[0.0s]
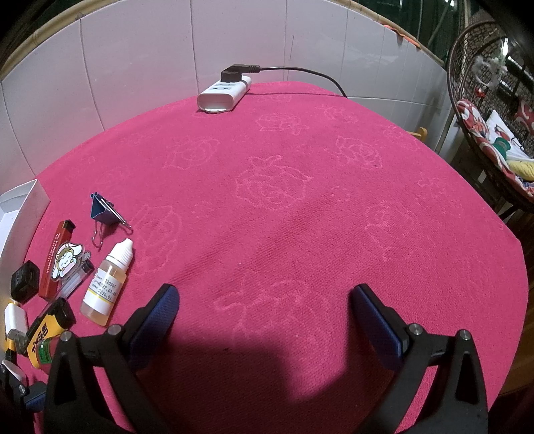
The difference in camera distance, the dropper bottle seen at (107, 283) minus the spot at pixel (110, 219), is -37 mm.
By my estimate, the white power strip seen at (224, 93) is 236 mm from the camera.
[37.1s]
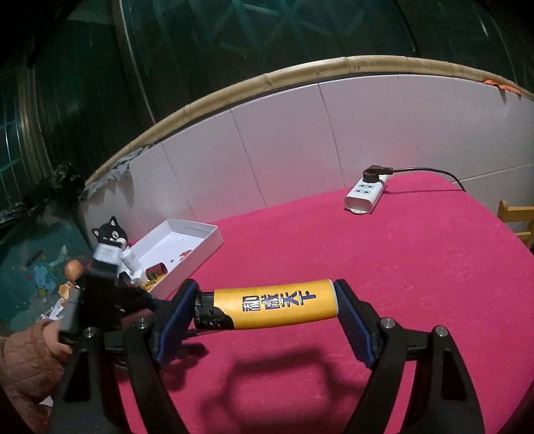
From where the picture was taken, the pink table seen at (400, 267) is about 210 mm away.
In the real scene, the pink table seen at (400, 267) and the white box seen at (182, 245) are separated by 447 mm, point to point.
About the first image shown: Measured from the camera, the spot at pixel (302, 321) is 102 mm away.
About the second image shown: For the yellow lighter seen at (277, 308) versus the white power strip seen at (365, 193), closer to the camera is the yellow lighter.
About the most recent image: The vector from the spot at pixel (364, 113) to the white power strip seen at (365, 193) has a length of 182 mm.
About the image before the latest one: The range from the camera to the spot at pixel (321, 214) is 145 mm.
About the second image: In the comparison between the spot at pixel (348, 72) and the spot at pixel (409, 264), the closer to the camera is the spot at pixel (409, 264).
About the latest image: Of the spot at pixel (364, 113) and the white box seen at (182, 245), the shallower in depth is the spot at pixel (364, 113).
